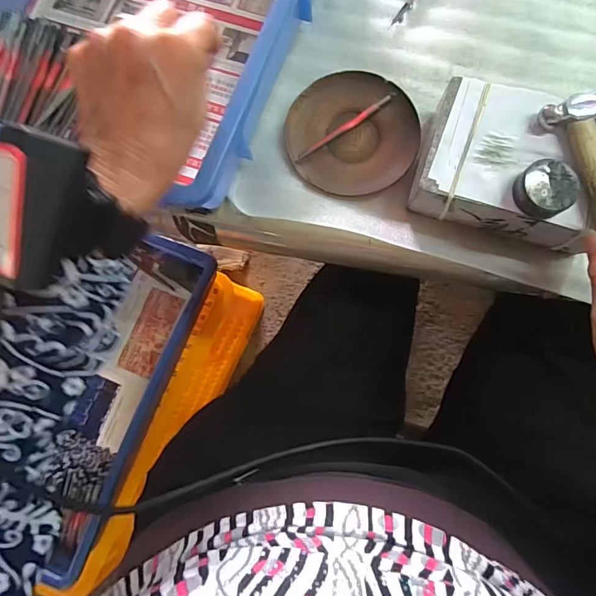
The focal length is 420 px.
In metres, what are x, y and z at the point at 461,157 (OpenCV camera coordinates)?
(0.122, -0.105, 0.294)

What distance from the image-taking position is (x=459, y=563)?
0.909ft

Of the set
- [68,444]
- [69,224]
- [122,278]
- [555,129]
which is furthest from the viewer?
[68,444]

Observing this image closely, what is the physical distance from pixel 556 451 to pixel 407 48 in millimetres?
379

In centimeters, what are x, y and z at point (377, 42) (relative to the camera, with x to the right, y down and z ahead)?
(7.5, -24.1, 36.4)

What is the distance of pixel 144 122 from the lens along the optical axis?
222 millimetres

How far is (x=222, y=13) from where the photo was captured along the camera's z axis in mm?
384

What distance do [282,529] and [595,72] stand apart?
0.448 meters

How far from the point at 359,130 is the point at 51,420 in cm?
30.5

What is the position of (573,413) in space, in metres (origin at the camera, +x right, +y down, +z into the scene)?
(0.235, 0.095, 0.356)

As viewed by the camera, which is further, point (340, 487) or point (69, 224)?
point (340, 487)

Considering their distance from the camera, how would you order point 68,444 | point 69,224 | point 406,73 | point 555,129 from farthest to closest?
point 68,444
point 406,73
point 555,129
point 69,224

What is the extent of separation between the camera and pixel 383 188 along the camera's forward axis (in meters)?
0.349

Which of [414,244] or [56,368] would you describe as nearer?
[56,368]

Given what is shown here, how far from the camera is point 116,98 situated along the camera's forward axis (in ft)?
0.722

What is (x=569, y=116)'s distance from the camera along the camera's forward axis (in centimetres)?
27.1

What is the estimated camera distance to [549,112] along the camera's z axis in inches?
10.90

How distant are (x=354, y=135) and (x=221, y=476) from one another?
29.7cm

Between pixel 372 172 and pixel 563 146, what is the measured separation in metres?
0.147

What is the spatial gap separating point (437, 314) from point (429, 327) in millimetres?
32

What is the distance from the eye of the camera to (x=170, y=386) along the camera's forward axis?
664mm

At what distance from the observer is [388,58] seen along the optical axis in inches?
14.20

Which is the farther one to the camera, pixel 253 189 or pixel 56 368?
pixel 253 189
